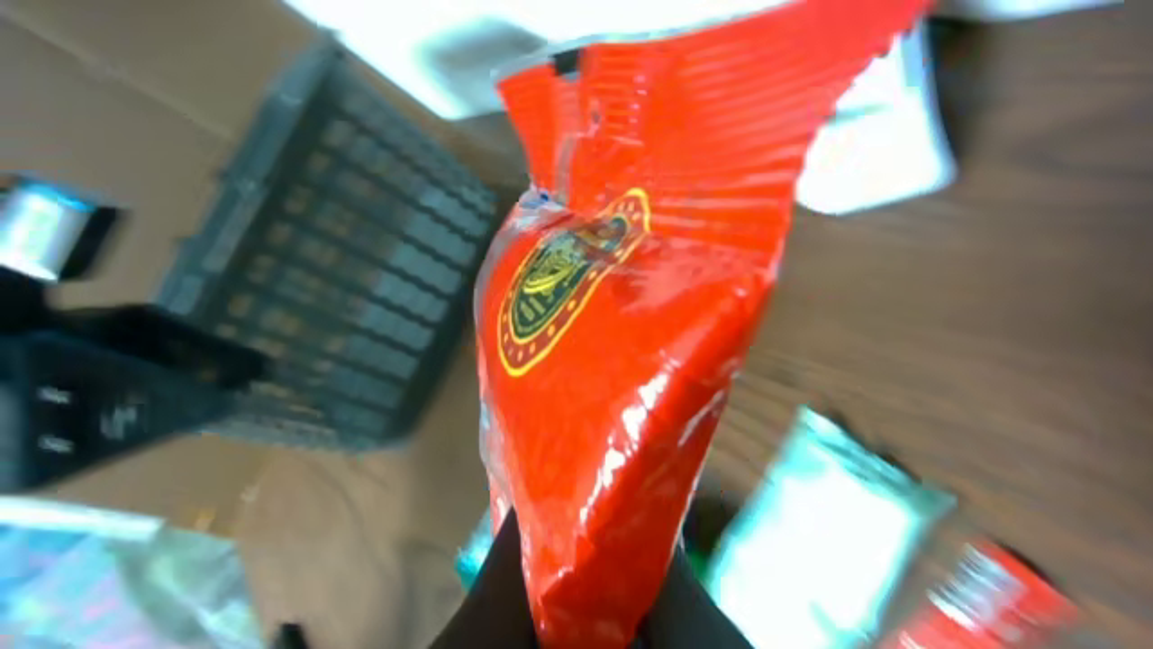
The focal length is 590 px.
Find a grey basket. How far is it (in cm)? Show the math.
Position in the image: (326, 267)
Edges: (243, 437), (413, 127)
Apparent size = sqrt((413 - 243)^2 + (437 - 127)^2) = 354 px
Real size ≈ 34.9 cm
Depth = focal length * real size / apparent size = 590 * 34.9 / 354 = 58.2 cm
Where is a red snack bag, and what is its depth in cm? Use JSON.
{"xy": [635, 260], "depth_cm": 8.1}
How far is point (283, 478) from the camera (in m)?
0.91
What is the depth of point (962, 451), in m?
0.30
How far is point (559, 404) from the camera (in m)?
0.07
